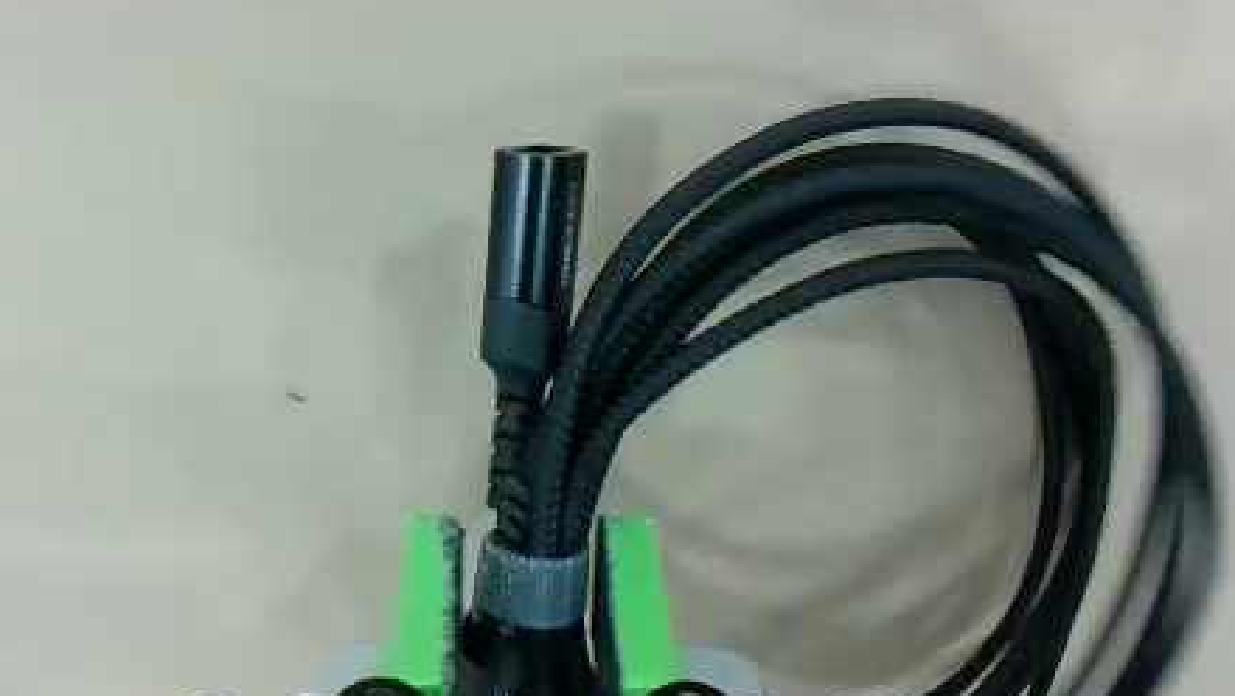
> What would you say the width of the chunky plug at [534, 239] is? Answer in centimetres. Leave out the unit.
1.2
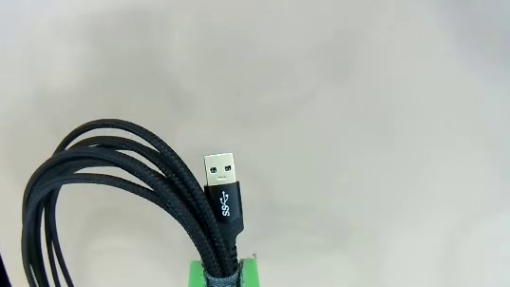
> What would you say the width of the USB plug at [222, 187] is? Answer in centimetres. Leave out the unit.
1.2
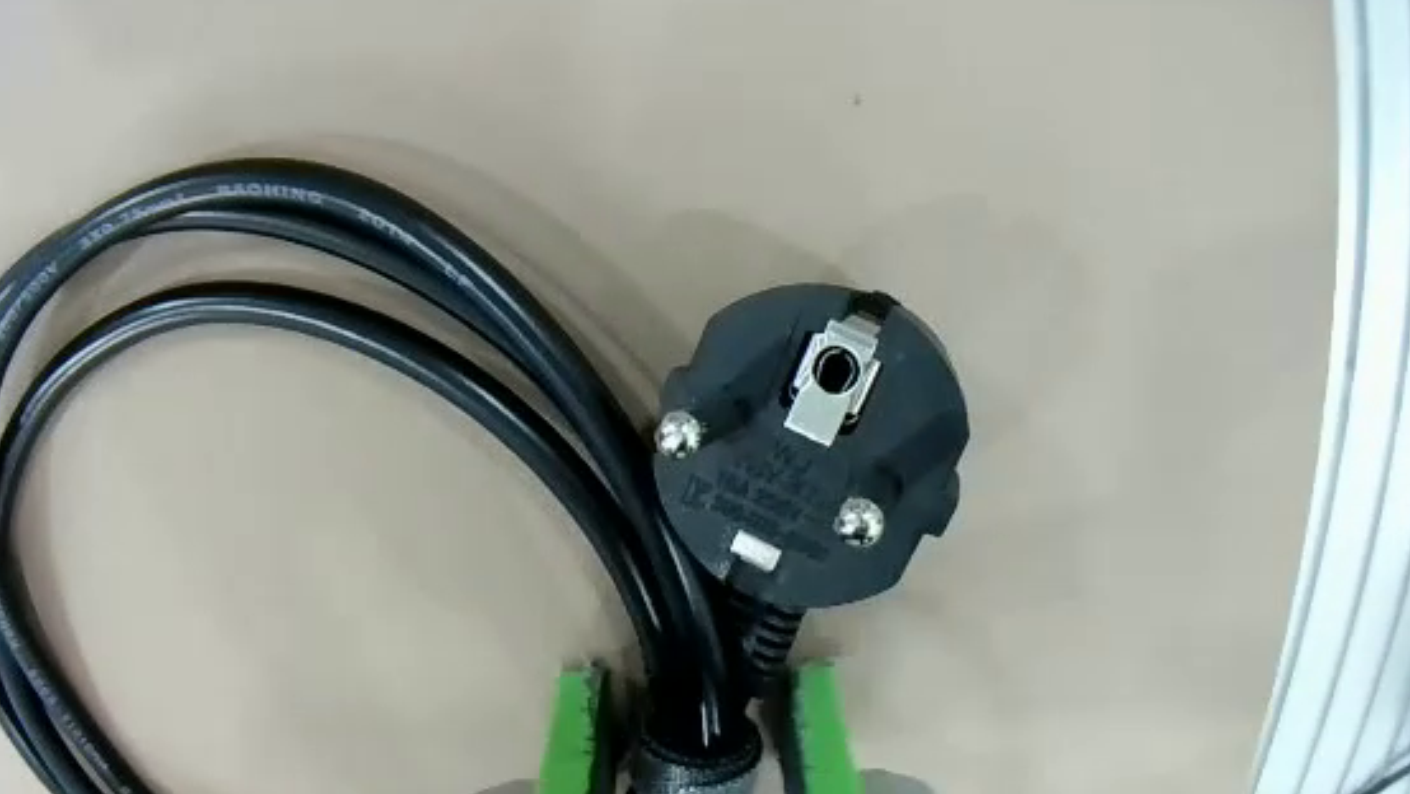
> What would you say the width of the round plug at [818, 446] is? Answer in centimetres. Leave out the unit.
3.5
